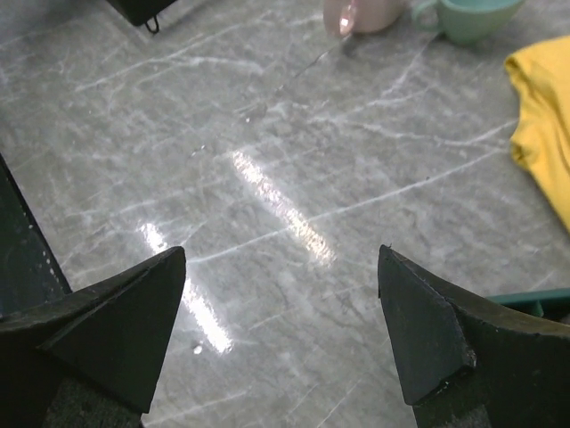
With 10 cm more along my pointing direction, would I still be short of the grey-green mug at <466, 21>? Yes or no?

Yes.

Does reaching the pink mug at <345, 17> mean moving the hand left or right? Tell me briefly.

Should be right.

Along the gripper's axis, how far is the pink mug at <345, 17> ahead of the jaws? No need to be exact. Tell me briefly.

33 cm or so.

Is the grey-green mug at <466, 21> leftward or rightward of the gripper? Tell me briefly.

Right, I think.

